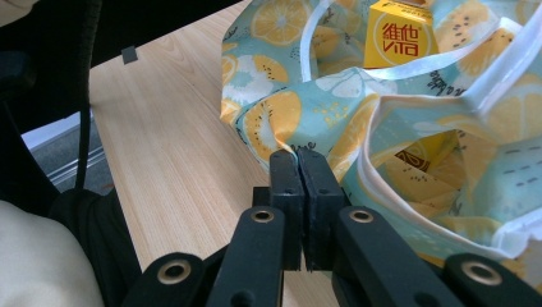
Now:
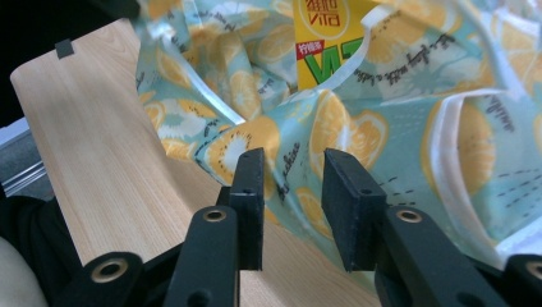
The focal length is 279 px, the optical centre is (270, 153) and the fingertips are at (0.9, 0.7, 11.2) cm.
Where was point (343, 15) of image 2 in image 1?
[423, 46]
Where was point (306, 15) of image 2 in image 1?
[380, 42]
